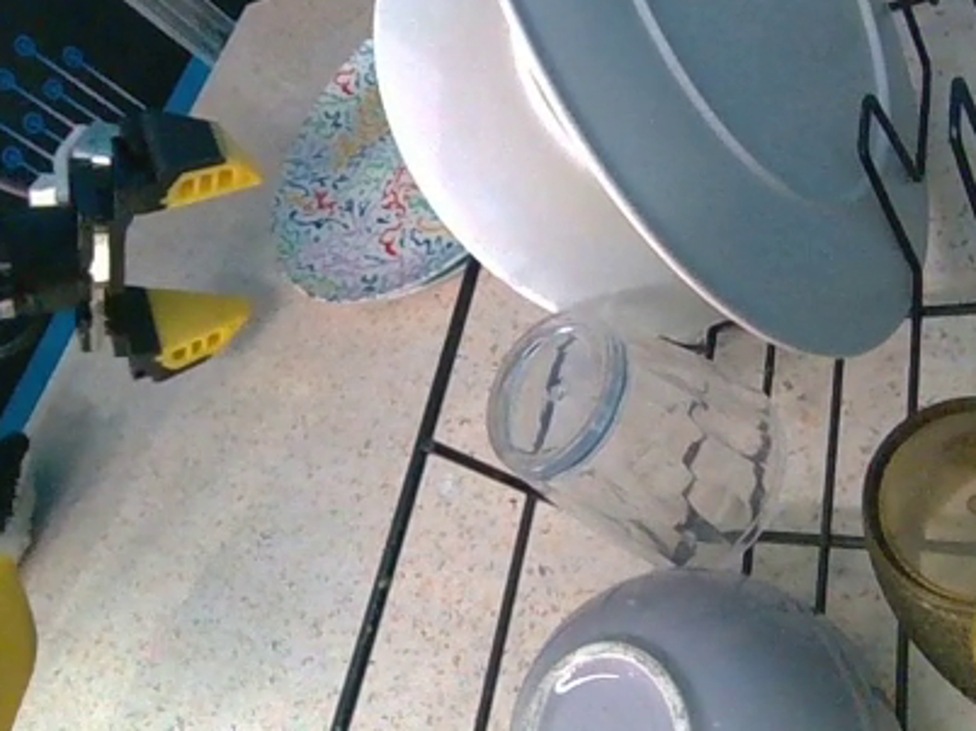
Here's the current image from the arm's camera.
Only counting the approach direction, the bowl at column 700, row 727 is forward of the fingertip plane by 8.9 cm.
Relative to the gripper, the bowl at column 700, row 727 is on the right.
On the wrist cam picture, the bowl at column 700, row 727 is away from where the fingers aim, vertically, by 13.6 cm down.
